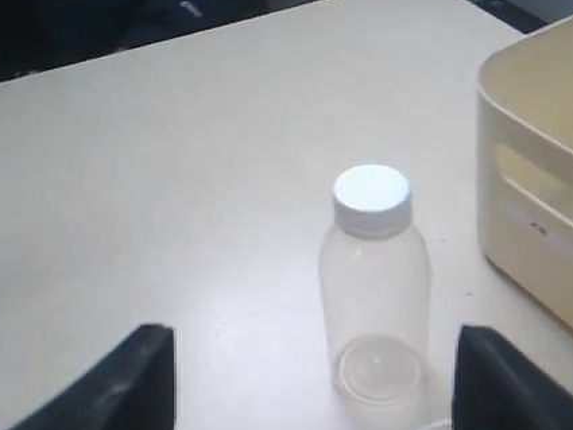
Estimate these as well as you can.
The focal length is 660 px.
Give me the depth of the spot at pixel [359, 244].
That's 32.3 centimeters.

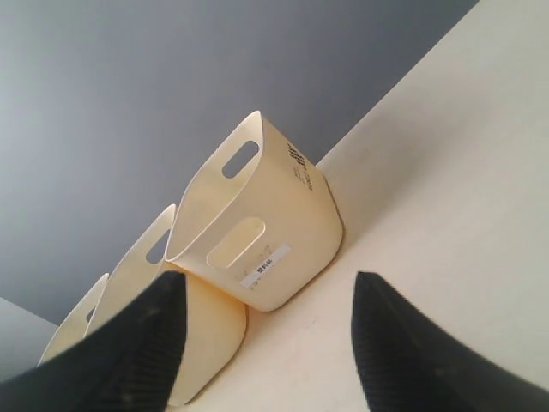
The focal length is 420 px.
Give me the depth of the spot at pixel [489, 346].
That's 28.2 centimeters.

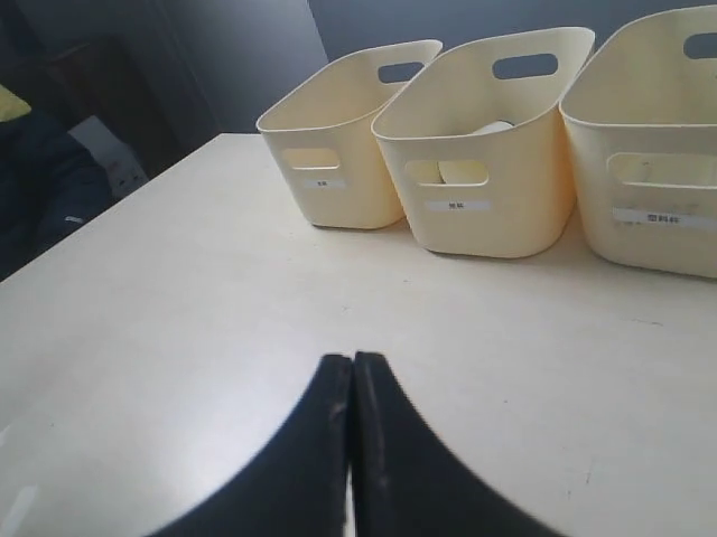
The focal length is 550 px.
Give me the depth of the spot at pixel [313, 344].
That's 52.3 centimeters.

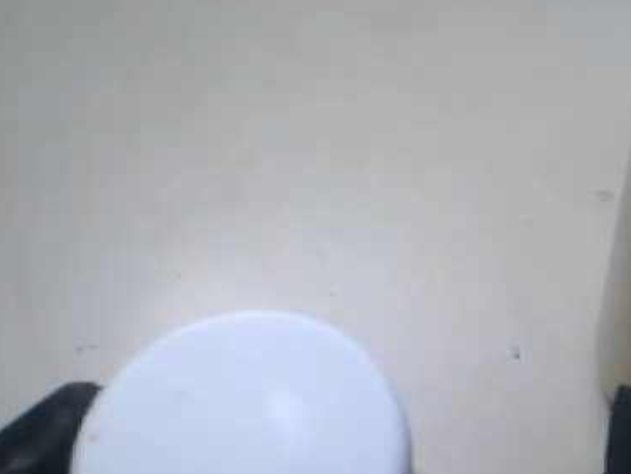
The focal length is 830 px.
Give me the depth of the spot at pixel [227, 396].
That's 9.4 centimeters.

